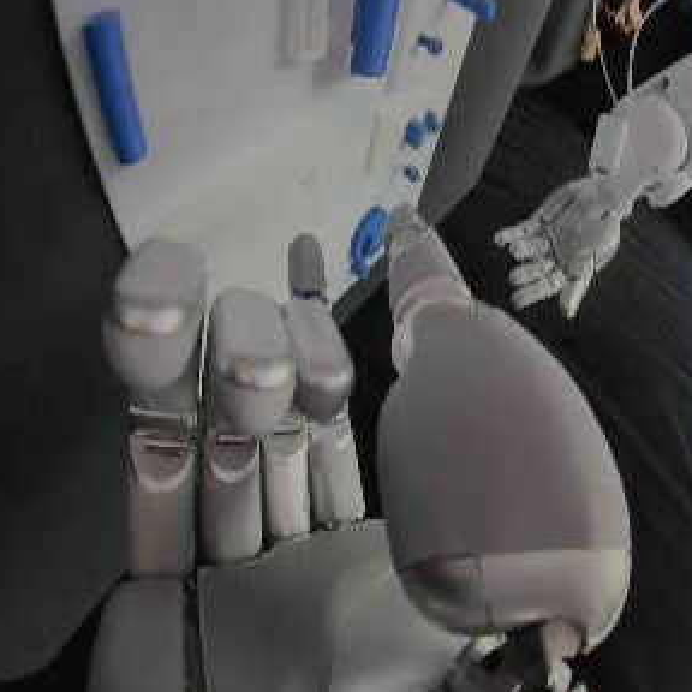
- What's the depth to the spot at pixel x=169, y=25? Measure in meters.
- Its depth is about 0.102 m.
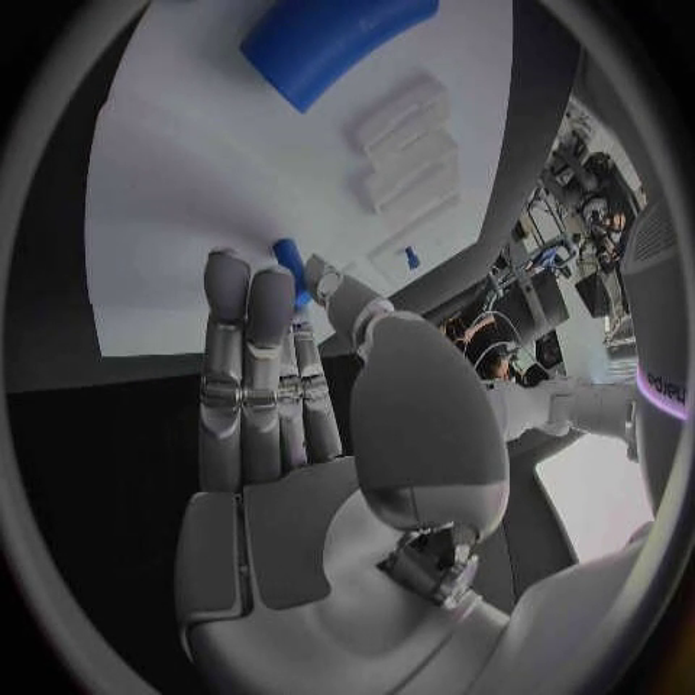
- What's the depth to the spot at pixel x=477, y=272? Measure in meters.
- Its depth is about 0.481 m.
